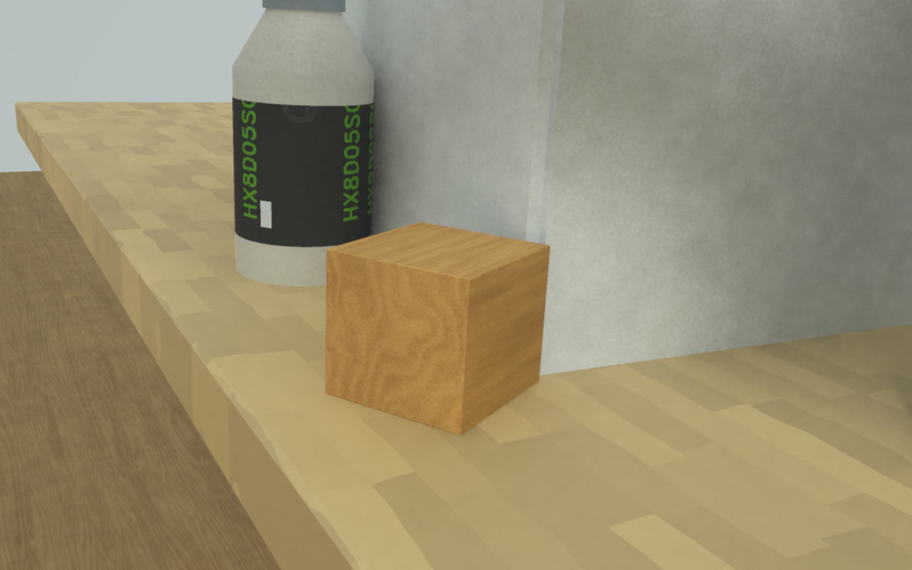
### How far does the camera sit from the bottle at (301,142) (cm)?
31.7cm.

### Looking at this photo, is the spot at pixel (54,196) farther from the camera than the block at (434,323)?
Yes.

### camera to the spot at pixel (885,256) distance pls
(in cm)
30.9cm.

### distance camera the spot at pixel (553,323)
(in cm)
25.7cm.

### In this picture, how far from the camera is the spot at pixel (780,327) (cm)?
29.7cm.

